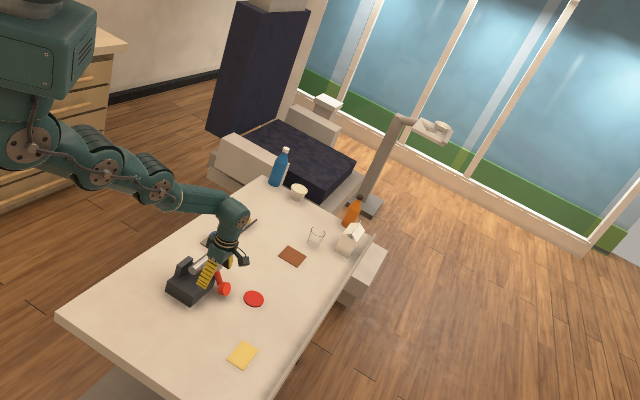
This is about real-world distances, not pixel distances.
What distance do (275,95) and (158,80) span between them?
7.013ft

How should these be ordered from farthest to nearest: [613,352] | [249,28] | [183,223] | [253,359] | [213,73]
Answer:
[213,73]
[613,352]
[183,223]
[249,28]
[253,359]

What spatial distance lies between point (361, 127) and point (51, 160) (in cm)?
464.8

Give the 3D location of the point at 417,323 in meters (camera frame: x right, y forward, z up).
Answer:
(0.654, 3.061, -0.828)

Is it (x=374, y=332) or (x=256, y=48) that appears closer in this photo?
(x=256, y=48)

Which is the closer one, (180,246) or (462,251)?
(180,246)

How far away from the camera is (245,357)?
52.26 inches

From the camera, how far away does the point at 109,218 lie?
283.8 centimetres

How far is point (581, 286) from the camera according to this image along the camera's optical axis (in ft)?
14.20

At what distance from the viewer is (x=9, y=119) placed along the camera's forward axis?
1.988ft

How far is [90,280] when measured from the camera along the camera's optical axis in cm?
241.4

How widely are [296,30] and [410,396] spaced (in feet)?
7.14

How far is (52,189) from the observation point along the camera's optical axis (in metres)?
2.83

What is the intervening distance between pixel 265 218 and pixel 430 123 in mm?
1976

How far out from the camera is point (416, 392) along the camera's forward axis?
8.458 feet

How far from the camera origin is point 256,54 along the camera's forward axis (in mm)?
2357

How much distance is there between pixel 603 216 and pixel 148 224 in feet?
15.48

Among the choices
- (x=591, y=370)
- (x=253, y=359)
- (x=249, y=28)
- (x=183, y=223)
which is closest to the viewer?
(x=253, y=359)

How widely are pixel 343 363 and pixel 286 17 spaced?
6.316 feet

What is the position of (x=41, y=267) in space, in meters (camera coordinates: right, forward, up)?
(-1.446, 2.371, -0.350)

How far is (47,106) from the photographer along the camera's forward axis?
633mm

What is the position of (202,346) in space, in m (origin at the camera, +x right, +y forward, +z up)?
(-0.337, 1.311, -0.421)
